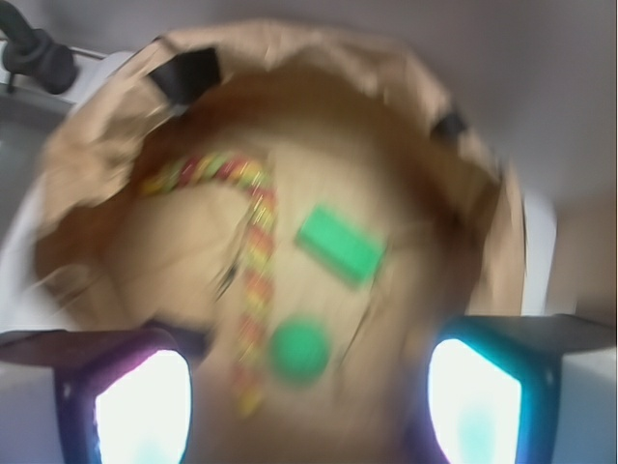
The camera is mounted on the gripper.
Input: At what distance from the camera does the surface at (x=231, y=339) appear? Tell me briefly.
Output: About 21.9 cm from the camera.
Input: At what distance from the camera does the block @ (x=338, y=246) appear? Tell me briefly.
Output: About 23.3 cm from the camera.
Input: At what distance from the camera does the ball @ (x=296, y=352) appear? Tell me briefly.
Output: About 21.9 cm from the camera.
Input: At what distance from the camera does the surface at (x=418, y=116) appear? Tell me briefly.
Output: About 18.0 cm from the camera.
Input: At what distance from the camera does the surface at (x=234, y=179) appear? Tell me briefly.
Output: About 23.2 cm from the camera.
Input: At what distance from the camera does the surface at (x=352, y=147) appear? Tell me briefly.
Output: About 24.3 cm from the camera.
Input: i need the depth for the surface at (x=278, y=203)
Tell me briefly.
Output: 23.9 cm from the camera.
